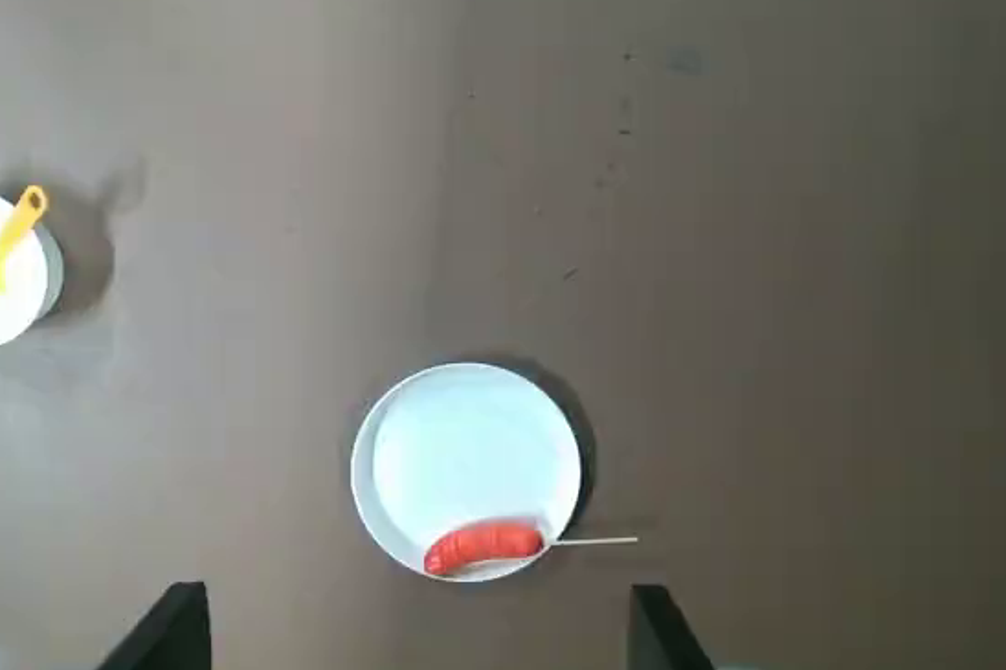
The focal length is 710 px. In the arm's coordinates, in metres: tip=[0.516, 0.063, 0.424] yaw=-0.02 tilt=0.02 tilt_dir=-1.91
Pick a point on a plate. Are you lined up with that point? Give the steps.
Plate: pixel (467, 445)
Spot straight below the gripper: (457, 339)
Offset right in the image: about 0.007 m
Offset up in the image: about -0.086 m
Image right, in the arm's axes = (cos(yaw), sin(yaw)) = (cos(-0.02), sin(-0.02)) = (1.000, -0.020)
Image up, in the arm's axes = (-sin(yaw), cos(yaw)) = (0.020, 1.000)
Move = offset right * image right + offset up * image up = 0.007 * (1.000, -0.020) + (-0.086) * (0.020, 1.000) = (0.005, -0.086) m
Goal = tip + move = (0.516, 0.063) + (0.005, -0.086) = (0.521, -0.023) m
Length of the move = sqrt(0.005^2 + (-0.086)^2) = 0.086 m
Lined up (within 0.02 m)? 0.086 >= 0.02, so no
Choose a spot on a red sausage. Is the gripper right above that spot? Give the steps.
Red sausage: pixel (494, 540)
Spot straight below the gripper: (457, 339)
Offset right in the image: about 0.029 m
Offset up in the image: about -0.158 m
Image right, in the arm's axes = (cos(yaw), sin(yaw)) = (cos(-0.02), sin(-0.02)) = (1.000, -0.020)
Image up, in the arm's axes = (-sin(yaw), cos(yaw)) = (0.020, 1.000)
Move = offset right * image right + offset up * image up = 0.029 * (1.000, -0.020) + (-0.158) * (0.020, 1.000) = (0.026, -0.159) m
Goal = tip + move = (0.516, 0.063) + (0.026, -0.159) = (0.542, -0.096) m
Length of the move = sqrt(0.026^2 + (-0.159)^2) = 0.161 m
Lined up (within 0.02 m)? 0.161 >= 0.02, so no
